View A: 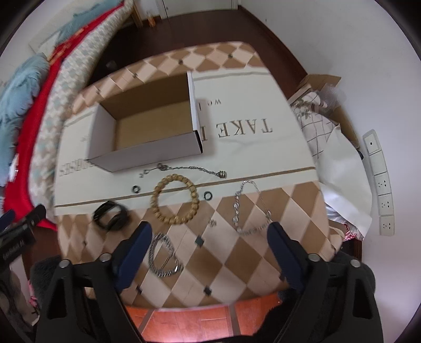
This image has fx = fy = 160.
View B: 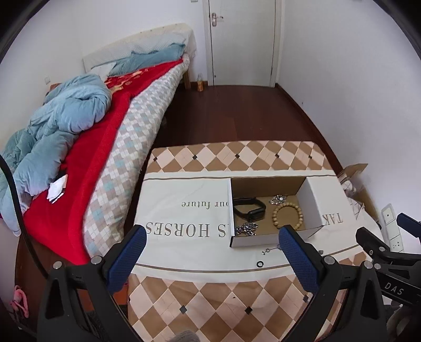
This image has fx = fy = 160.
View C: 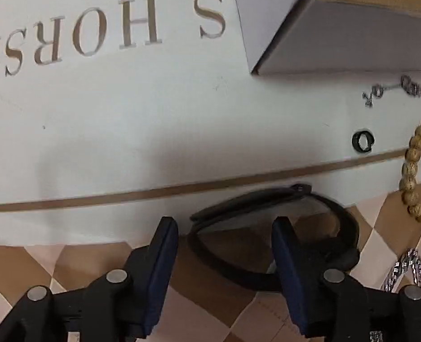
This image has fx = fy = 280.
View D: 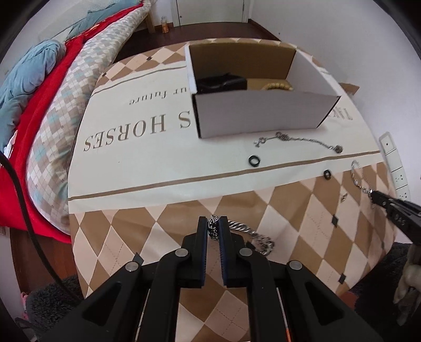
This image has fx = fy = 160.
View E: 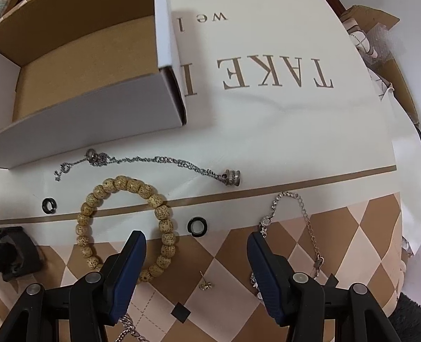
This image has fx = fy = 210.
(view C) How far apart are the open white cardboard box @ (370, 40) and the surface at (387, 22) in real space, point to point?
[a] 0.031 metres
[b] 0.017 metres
b
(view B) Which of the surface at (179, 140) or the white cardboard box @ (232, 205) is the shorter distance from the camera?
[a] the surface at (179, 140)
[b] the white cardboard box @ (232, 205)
b
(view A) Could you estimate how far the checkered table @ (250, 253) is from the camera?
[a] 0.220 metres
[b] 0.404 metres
a
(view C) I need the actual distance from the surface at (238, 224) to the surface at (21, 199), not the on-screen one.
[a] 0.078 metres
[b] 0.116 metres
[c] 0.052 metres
b
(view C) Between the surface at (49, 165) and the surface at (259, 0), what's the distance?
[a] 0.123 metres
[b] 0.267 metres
a
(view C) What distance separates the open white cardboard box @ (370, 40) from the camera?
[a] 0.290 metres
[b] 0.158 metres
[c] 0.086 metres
c
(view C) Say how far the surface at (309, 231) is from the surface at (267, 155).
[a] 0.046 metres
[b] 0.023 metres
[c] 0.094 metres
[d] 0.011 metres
a
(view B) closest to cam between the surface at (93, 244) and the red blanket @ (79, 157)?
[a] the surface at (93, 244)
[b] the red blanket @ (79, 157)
a
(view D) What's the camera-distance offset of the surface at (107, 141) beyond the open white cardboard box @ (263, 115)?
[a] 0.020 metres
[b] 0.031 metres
b
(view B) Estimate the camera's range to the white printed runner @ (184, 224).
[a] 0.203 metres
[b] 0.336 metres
b
